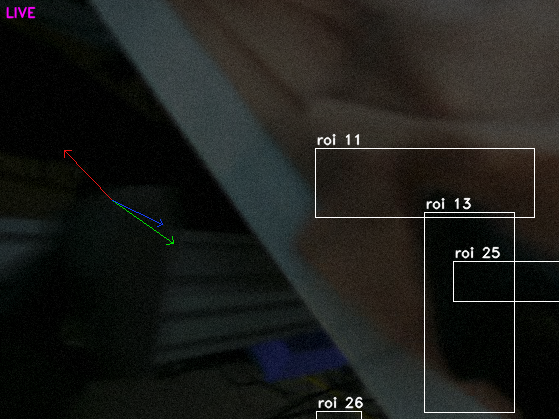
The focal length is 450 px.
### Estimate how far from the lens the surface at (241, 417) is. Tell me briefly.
It's roughly 1.178 metres from the lens.

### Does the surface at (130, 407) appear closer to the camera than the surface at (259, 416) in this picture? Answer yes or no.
no

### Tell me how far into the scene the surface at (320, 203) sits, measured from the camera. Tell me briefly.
Somewhere near 0.210 metres.

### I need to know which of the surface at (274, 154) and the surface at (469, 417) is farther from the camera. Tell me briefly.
The surface at (274, 154), I'd say.

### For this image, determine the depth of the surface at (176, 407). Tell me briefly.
Around 1.323 metres.

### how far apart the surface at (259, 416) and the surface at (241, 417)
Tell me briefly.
0.065 metres or so.

